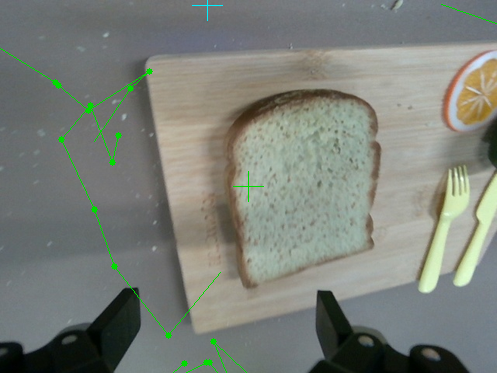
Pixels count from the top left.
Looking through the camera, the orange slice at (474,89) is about 22 centimeters away.
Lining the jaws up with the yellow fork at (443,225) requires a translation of 19 centimeters right and 1 centimeter up.
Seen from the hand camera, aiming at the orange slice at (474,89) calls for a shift up.
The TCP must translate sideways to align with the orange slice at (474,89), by 17 centimeters right.
